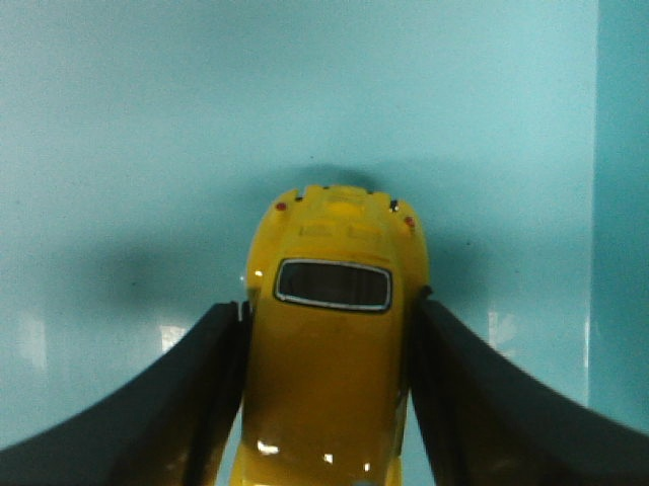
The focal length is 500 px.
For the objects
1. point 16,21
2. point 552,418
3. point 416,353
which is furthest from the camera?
point 16,21

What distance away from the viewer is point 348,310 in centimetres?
10.8

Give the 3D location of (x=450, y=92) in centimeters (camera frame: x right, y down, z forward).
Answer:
(4.1, -4.2, 16.3)

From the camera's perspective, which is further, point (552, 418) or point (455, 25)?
point (455, 25)

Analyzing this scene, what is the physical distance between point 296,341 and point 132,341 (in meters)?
0.079

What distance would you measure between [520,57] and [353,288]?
0.104 m

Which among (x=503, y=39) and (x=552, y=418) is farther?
(x=503, y=39)

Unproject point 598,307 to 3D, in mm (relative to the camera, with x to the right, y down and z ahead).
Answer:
(90, 29, 166)

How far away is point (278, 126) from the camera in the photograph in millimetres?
161

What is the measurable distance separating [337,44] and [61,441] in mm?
134

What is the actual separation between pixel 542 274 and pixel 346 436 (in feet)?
0.319

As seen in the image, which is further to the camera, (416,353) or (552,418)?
(416,353)

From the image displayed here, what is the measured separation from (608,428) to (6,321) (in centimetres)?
16.7

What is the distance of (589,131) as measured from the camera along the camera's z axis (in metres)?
0.166

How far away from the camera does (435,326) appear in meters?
0.103

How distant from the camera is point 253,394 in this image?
0.107 metres

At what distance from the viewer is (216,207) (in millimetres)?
161

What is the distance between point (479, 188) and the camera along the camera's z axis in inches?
6.50

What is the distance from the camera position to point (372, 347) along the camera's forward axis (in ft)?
0.352

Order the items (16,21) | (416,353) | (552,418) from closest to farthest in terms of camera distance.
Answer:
(552,418)
(416,353)
(16,21)

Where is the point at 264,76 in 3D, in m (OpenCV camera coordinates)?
(-0.020, -0.046, 0.160)

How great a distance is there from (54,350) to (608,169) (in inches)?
7.35

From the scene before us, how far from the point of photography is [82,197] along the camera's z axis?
0.158 metres
